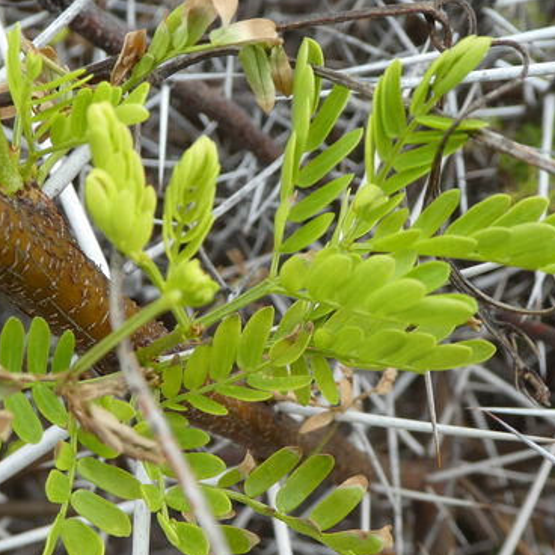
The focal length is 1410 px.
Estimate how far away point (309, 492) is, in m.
0.20
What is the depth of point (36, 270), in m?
0.19
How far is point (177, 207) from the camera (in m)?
0.17
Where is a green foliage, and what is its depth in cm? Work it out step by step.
Position in the image: (118, 183)
Endpoints: (100, 103), (133, 255)
Size in the image = √((133 - 100)² + (255 - 103)²) = 156 px
Real size ≈ 1.8 cm
Distance from the camera = focal length · real size / size in the image = 1410 · 1.8 / 156 = 16.3 cm
